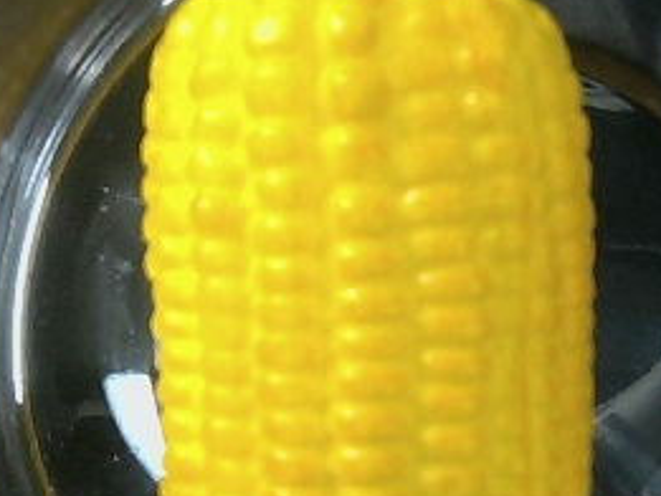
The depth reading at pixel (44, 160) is 22.4 centimeters.
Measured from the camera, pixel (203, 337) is 12.6 centimeters away.
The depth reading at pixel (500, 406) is 12.3 centimeters.
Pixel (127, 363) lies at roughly 24.4 centimeters from the camera.
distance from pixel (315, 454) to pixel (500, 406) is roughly 2.0 centimeters
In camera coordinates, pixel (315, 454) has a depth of 12.1 centimeters.
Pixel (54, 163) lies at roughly 22.6 centimeters from the camera.
